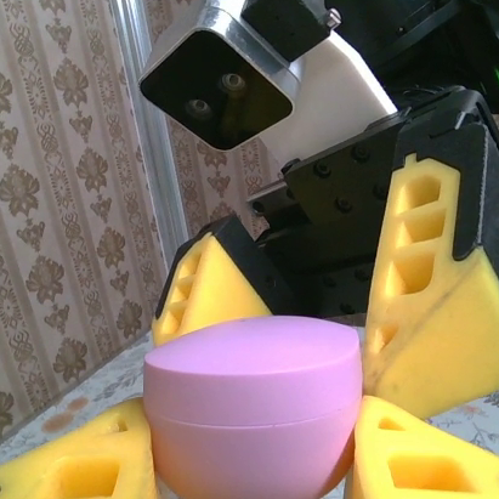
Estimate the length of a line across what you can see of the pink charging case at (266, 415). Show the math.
Actual span ~ 3.6 cm
Edges: (147, 415), (357, 415)
Apparent span = 357 - 147 = 210 px
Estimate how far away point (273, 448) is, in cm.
7.2
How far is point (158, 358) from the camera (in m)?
0.084
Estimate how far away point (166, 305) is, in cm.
17.7
